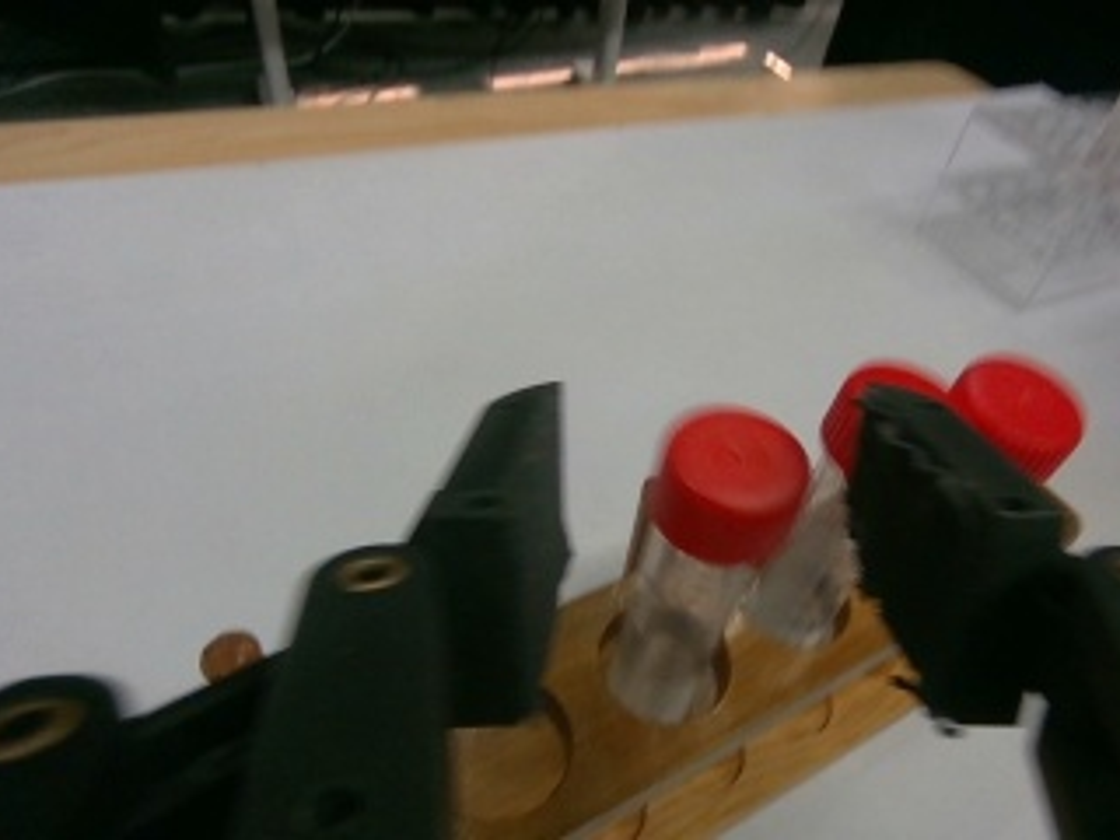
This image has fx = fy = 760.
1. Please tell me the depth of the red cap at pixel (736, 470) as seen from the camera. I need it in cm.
9.2 cm
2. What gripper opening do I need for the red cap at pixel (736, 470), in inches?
0.7 in
